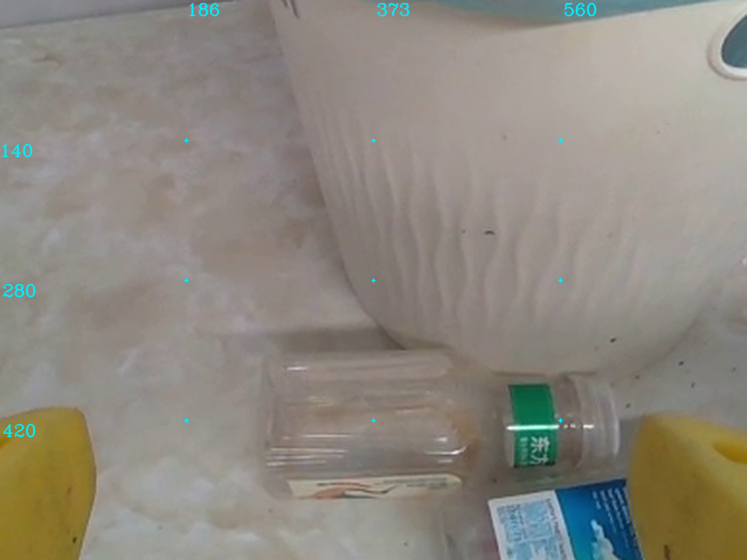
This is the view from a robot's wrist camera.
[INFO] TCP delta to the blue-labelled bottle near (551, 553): 3.0 inches right / 7.5 inches down / 5.2 inches forward.
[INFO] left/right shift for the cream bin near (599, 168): 2.7 inches right.
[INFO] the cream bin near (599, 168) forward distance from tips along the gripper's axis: 5.2 inches.
